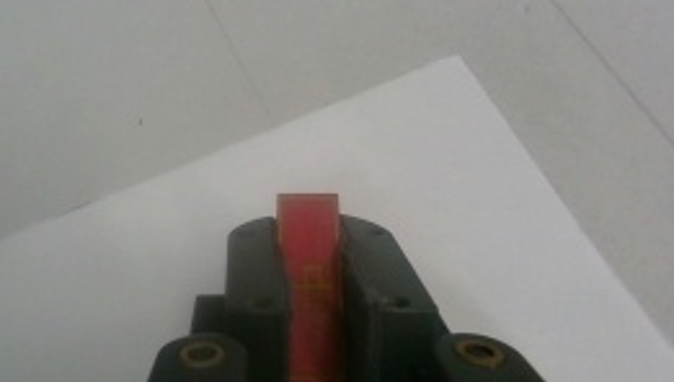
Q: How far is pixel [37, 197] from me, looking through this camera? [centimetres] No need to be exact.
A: 14 cm from the camera.
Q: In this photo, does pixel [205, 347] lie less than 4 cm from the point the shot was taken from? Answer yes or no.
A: No
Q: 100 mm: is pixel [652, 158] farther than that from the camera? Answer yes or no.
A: Yes
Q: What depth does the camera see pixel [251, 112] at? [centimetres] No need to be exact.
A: Around 15 cm.
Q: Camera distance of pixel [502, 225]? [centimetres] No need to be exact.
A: I'd estimate 14 cm.
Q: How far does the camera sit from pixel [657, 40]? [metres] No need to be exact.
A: Looks like 0.17 m.
